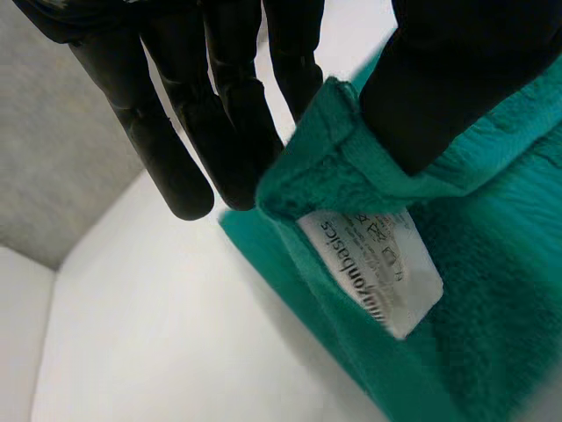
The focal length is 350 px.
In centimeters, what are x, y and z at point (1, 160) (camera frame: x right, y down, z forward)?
(-44.3, -8.4, 53.9)

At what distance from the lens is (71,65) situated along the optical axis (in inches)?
21.02

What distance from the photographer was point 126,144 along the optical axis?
608 millimetres

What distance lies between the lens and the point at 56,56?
0.52 m

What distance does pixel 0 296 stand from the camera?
476mm

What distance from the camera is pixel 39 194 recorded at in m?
0.58

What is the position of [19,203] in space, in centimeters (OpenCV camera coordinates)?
(-43.8, -1.7, 57.1)

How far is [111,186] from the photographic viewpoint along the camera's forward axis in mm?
622

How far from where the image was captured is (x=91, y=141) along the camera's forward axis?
58.3cm

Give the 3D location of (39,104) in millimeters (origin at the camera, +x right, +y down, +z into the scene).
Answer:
(-379, -172, 534)

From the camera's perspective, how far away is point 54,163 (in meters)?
0.57

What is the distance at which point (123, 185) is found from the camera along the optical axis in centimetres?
63.1
